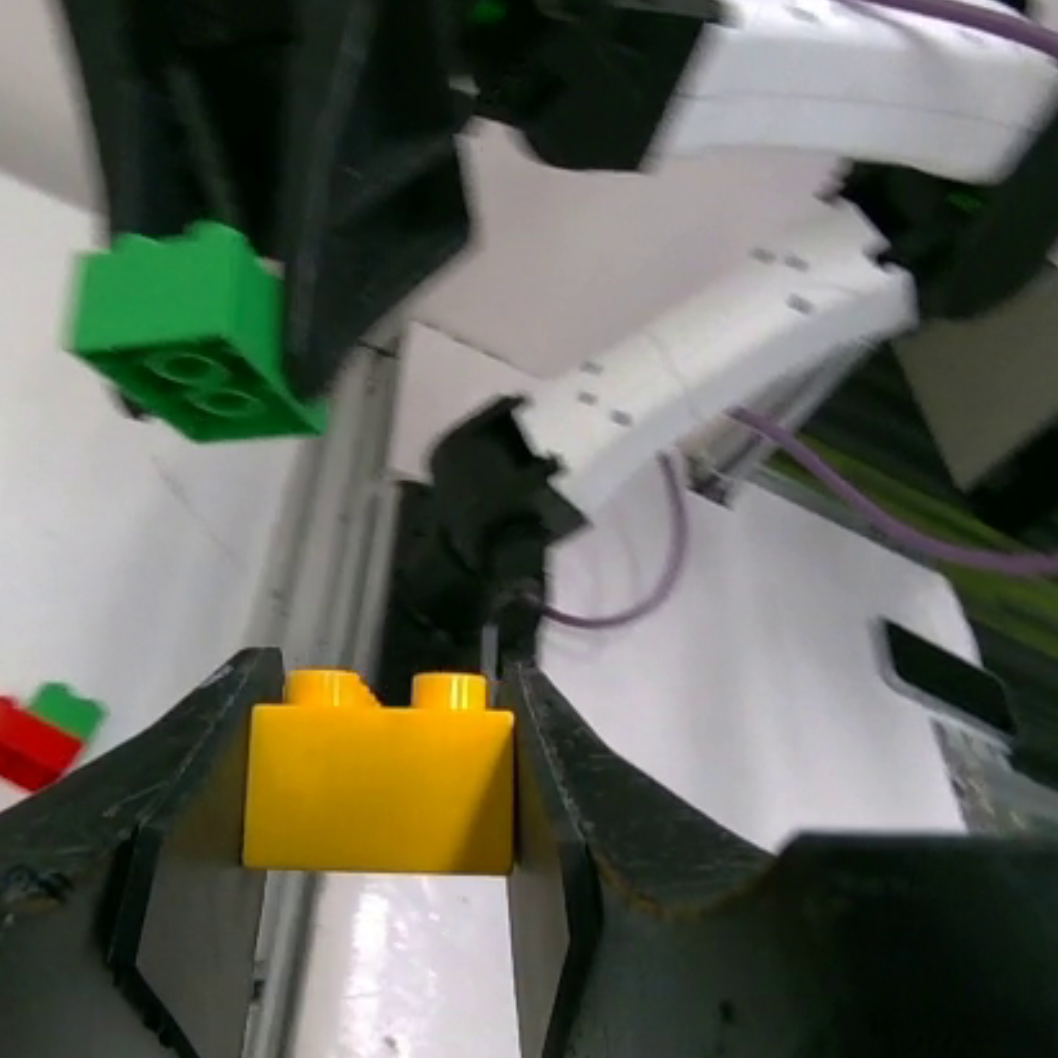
vertically in the picture, does the yellow brick @ x=358, y=781 go down or up to reach the green-yellow lego @ x=175, y=317? Format: JSON
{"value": "up"}
Is the green-yellow lego @ x=175, y=317 narrow enough for the robot's fingers, which open to 80 millimeters? Format: JSON
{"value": true}
For the yellow brick @ x=358, y=781 to end up at the green-yellow lego @ x=175, y=317, does it shift right or left? Format: JSON
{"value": "left"}
